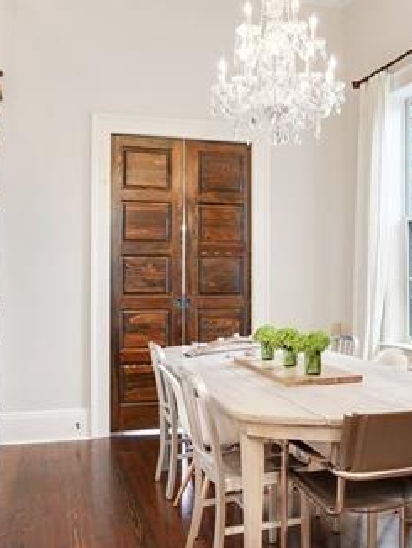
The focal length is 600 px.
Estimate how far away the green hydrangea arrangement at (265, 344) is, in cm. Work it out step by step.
Opposite edges: (265, 324), (264, 360)
Actual span ~ 19.3 cm
Apparent span = sqrt((265 - 264)**2 + (360 - 324)**2) = 36 px
Distance = focal length * actual span / apparent span = 600 * 19.3 / 36 = 321.7 cm
